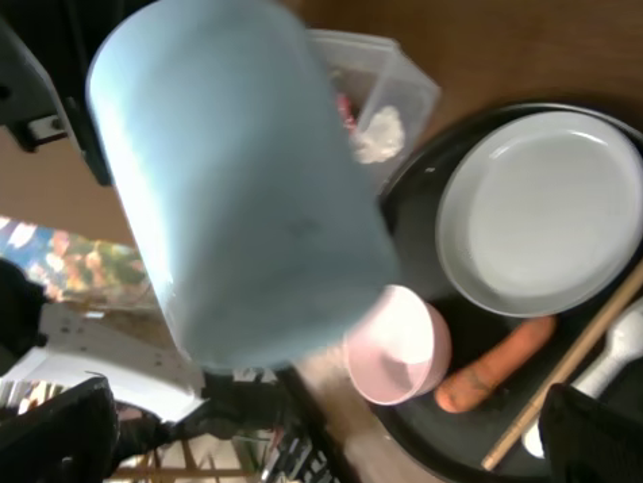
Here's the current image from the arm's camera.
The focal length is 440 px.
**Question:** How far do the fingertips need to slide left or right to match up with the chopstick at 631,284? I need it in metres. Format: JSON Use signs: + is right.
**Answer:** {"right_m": 0.229}

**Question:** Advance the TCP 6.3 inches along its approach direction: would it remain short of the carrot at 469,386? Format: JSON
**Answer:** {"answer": true}

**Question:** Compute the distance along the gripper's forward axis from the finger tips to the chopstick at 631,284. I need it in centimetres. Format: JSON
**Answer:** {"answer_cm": 21.2}

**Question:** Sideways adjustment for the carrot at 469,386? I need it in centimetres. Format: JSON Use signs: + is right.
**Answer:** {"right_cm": 12.7}

